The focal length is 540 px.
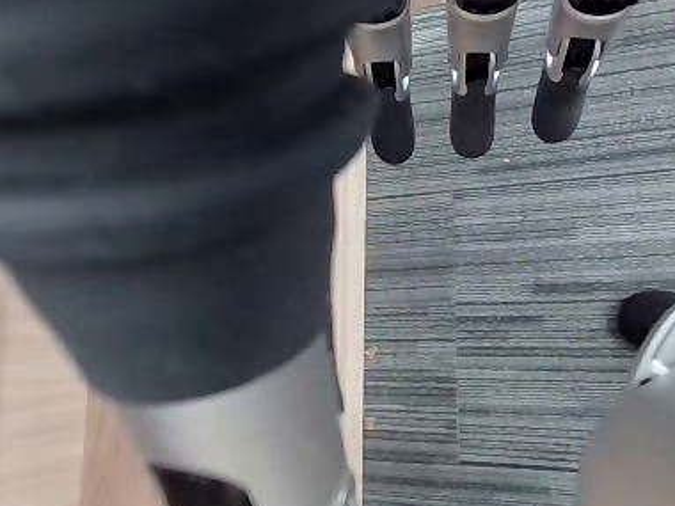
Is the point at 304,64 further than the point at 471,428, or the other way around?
the point at 471,428

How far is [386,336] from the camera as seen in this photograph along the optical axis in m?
0.651

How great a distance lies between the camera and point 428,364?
2.042ft

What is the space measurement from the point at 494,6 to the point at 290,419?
12.0cm

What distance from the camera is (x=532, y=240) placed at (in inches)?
23.32

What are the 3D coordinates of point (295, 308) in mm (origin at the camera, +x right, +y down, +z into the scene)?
(-4, 6, 55)

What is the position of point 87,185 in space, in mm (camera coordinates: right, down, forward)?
(-19, -5, 44)

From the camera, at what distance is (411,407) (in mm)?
624

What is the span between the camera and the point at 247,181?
0.047 meters

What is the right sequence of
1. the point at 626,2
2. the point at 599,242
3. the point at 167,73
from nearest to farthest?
the point at 167,73 < the point at 626,2 < the point at 599,242

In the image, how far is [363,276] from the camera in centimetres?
67.3

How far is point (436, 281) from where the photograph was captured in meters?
0.635

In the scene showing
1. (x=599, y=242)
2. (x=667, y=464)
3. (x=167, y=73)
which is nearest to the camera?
(x=167, y=73)

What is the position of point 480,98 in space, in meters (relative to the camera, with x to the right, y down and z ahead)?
(0.050, -0.054, 0.187)

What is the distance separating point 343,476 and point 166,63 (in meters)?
0.053

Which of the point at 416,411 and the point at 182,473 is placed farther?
the point at 416,411

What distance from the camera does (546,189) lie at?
59.4 centimetres

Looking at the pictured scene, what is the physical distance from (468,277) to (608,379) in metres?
0.188

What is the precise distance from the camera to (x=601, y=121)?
22.79 inches

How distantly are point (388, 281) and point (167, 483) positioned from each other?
60.4 cm

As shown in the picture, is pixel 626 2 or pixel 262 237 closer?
pixel 262 237

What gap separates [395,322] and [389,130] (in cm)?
48.3

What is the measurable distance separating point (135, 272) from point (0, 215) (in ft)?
0.035
